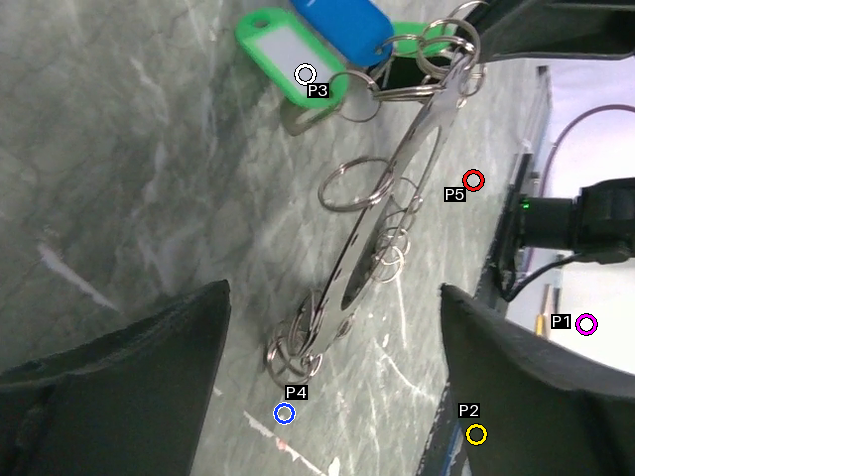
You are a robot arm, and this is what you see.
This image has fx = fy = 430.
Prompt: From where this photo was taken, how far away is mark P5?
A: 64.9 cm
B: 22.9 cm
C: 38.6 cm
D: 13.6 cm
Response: C

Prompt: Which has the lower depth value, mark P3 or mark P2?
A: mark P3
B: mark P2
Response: B

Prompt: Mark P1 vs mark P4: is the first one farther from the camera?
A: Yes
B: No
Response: A

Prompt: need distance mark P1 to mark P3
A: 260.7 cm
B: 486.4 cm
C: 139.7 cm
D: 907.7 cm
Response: C

